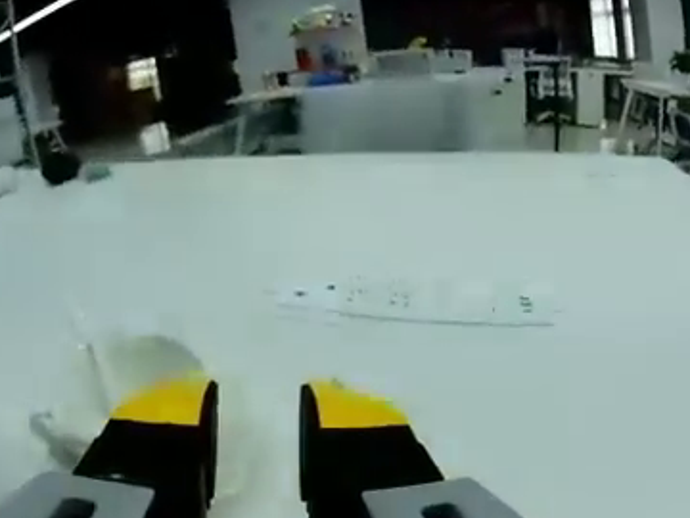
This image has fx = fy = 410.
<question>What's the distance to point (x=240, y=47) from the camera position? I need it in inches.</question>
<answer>193.9 inches.</answer>
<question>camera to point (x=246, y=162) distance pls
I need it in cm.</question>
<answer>It's roughly 95.3 centimeters from the lens.</answer>
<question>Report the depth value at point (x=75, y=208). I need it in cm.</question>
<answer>The camera is 73.9 centimeters from point (x=75, y=208).</answer>
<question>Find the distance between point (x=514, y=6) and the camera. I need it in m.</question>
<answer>Approximately 4.101 meters.</answer>
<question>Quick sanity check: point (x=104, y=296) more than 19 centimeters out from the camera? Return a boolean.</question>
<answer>True</answer>
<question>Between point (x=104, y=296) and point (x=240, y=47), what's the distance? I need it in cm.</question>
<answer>Just about 550.8 centimeters.</answer>
